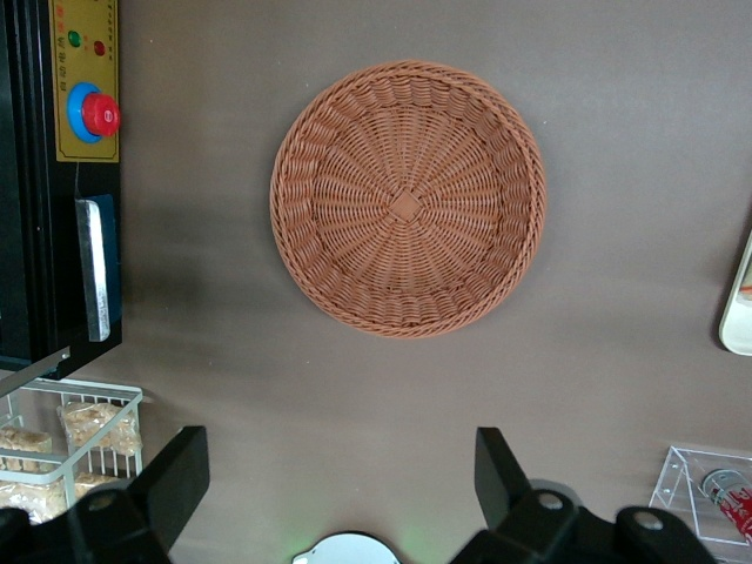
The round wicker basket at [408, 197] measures 29.1 cm across.
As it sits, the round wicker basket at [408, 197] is 5.8 cm tall.
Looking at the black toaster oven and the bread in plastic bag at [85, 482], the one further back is the bread in plastic bag.
